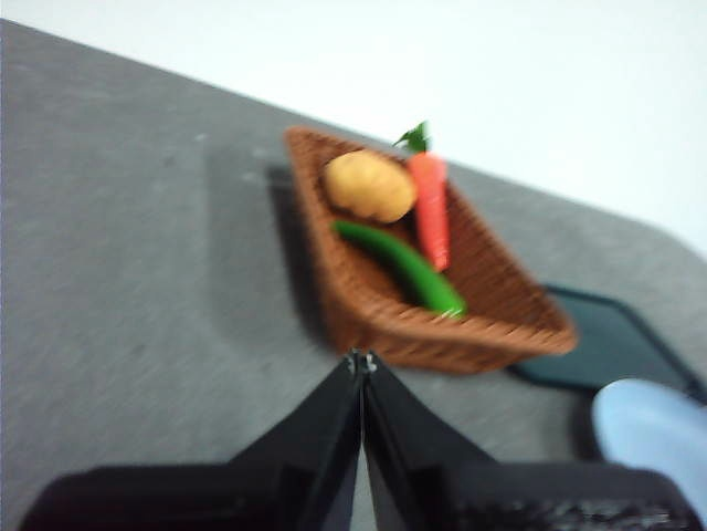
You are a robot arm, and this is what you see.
- From the spot where the gripper fingertips meet, where is the pepper? I want three numbers in m, along the camera axes x right, y up, z backward.
= 0.034, 0.026, -0.276
